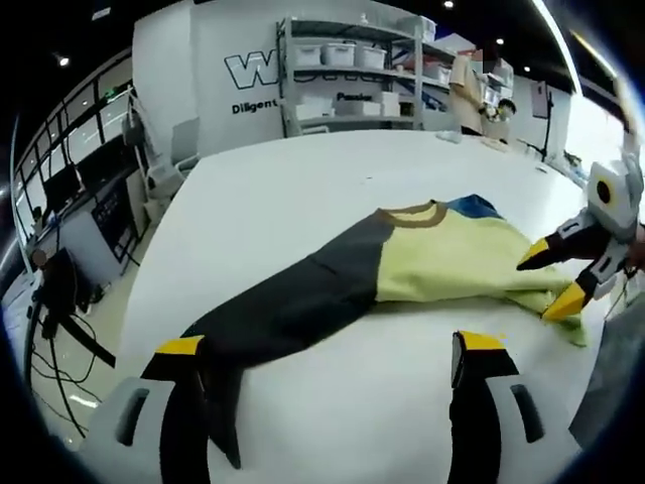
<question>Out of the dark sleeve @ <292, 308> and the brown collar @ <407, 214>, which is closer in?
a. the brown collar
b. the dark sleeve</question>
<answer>b.</answer>
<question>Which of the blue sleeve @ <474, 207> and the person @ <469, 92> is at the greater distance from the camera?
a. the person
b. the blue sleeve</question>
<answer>a.</answer>
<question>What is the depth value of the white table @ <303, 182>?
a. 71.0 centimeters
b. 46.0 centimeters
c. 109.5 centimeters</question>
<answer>b.</answer>
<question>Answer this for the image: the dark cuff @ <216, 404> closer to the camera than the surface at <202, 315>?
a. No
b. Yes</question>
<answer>b.</answer>
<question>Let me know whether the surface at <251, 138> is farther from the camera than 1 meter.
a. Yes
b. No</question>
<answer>a.</answer>
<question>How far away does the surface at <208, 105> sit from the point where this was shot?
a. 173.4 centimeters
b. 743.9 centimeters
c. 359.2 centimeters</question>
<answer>a.</answer>
